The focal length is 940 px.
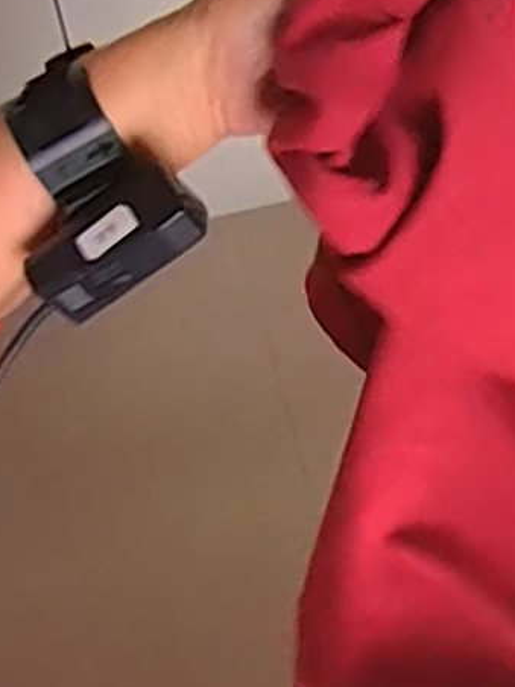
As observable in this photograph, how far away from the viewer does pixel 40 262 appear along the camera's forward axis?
1.193 feet

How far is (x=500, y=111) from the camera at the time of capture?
0.325 metres

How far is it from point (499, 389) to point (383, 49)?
5.31 inches

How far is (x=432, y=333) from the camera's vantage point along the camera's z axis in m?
0.360

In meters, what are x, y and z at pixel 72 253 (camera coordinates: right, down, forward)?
(-0.070, -0.034, 0.356)

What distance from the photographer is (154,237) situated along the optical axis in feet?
1.146

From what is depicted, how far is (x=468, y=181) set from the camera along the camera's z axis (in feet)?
1.049

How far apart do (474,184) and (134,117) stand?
140 millimetres

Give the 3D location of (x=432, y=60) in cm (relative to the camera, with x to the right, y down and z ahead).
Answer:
(6.0, -9.8, 32.1)

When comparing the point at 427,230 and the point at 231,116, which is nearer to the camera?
the point at 427,230

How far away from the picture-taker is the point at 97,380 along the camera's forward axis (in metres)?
1.153

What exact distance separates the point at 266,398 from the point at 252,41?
2.851 feet

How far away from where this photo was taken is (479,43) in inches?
12.72

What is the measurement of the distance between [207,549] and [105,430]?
209 millimetres

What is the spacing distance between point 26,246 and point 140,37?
94 mm

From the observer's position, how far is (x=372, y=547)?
39.9 cm

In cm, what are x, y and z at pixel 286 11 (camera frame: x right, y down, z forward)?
(1.0, -11.9, 33.4)

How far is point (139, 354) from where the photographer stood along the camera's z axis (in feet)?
3.779

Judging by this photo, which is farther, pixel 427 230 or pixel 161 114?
pixel 161 114

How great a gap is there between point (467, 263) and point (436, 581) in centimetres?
13.6
